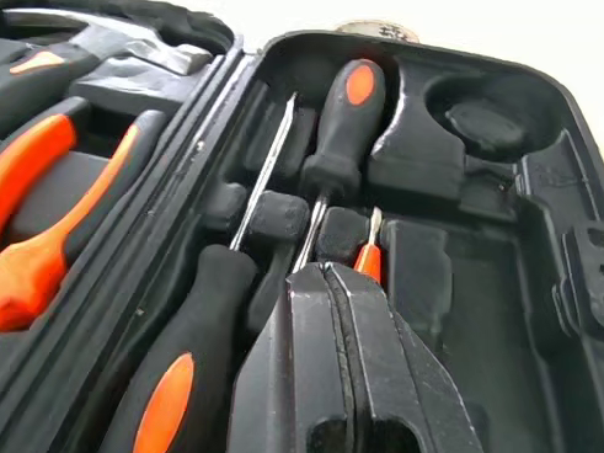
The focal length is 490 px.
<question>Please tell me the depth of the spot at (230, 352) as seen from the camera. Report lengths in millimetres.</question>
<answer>Close to 128 millimetres.</answer>
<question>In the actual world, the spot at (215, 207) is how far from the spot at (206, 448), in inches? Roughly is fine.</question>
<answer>It comes to 3 inches.</answer>
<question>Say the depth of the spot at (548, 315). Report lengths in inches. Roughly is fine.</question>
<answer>6 inches from the camera.</answer>
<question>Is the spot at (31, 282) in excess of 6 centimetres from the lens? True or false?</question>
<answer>true</answer>
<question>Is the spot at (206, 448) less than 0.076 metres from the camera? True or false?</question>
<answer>false</answer>
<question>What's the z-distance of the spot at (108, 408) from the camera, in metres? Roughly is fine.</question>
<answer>About 0.12 metres from the camera.</answer>
